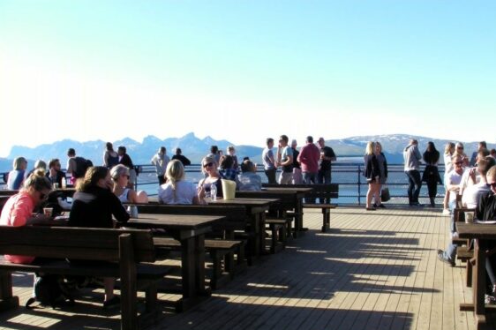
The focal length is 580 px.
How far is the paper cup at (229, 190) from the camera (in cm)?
788.3
